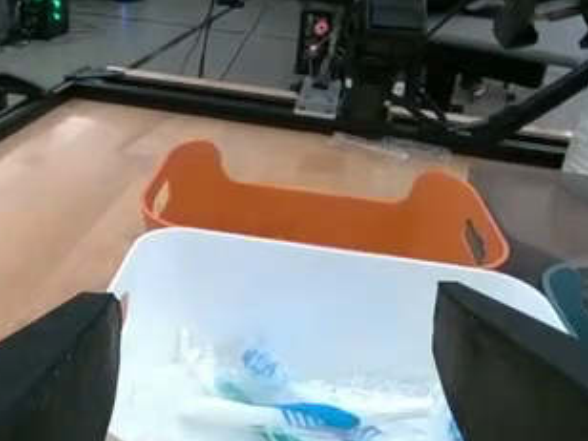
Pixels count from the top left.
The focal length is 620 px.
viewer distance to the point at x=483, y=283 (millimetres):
304
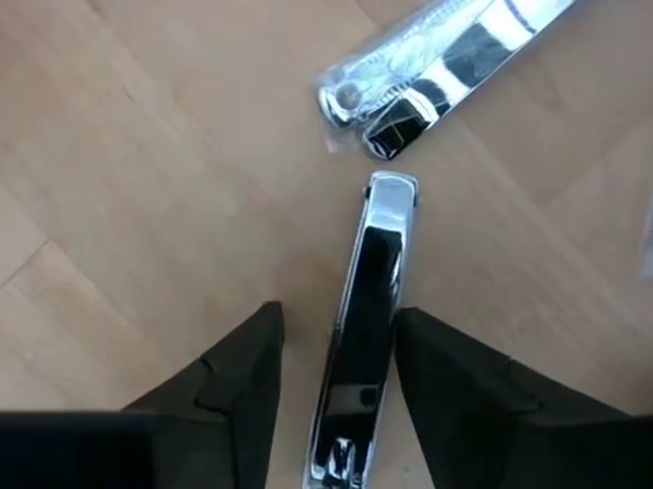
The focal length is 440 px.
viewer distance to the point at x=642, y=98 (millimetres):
108
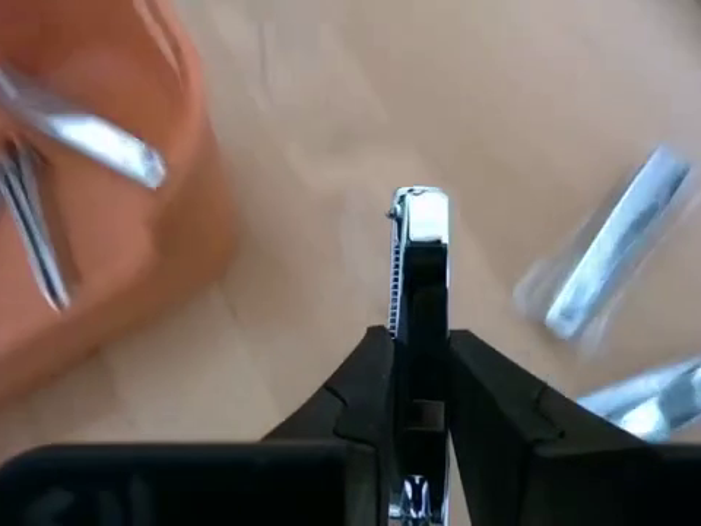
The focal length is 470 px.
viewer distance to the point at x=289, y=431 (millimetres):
61
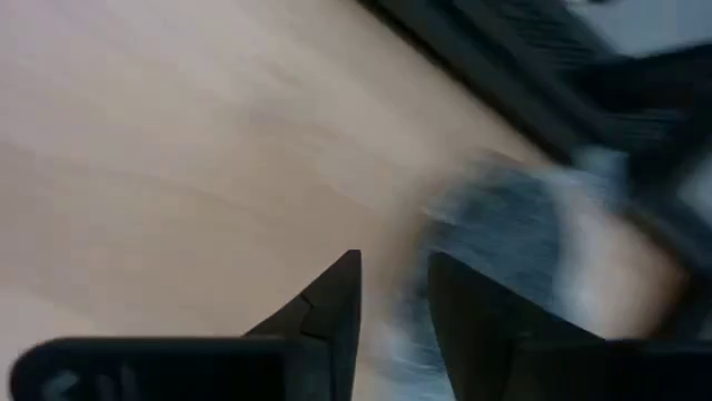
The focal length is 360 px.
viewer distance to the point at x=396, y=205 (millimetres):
157
